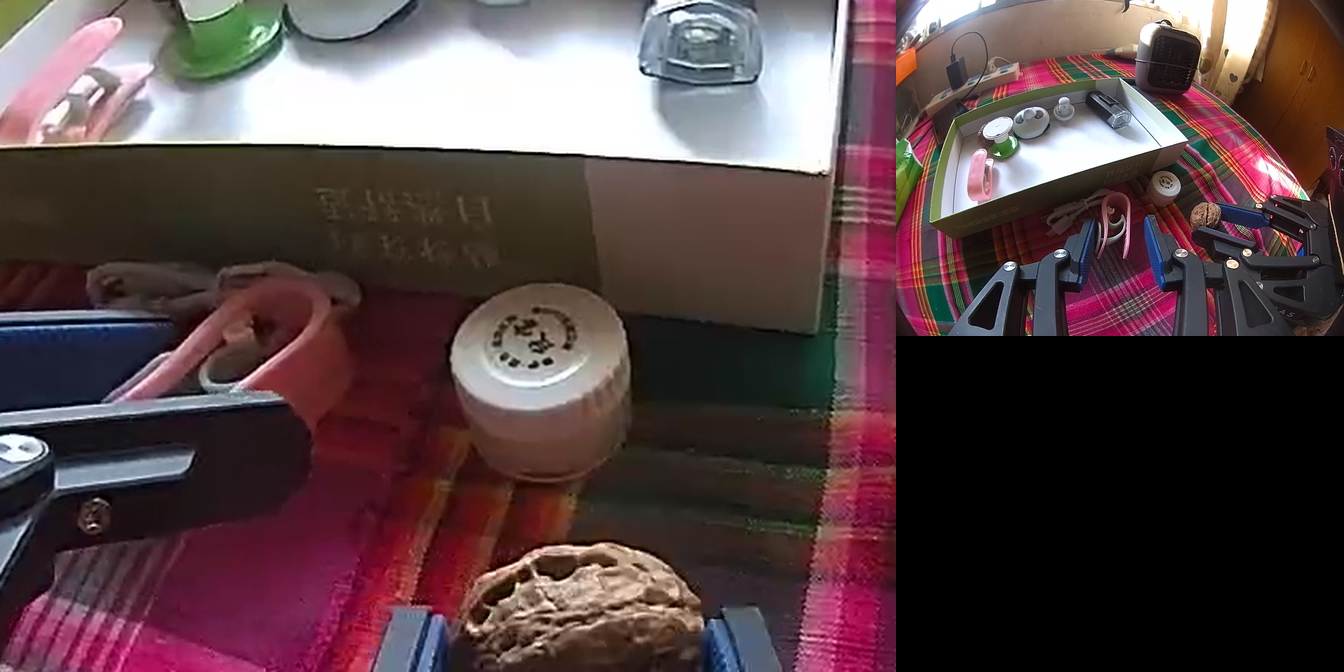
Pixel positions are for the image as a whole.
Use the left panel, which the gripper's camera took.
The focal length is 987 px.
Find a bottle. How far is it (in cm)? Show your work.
Pixel: (540, 379)
Edges: (540, 283), (540, 483)
Apparent span = 483 − 283 = 200 px
Real span ≈ 3.1 cm
Distance from the camera = focal length × real span / apparent span = 987 × 3.1 / 200 = 15.3 cm
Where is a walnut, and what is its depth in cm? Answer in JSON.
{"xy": [581, 653], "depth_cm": 10.8}
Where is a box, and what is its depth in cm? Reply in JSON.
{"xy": [701, 262], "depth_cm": 15.9}
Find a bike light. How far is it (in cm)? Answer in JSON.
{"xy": [695, 5], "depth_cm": 20.1}
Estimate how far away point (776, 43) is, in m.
0.224
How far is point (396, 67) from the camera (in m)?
0.239
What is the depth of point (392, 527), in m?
0.152
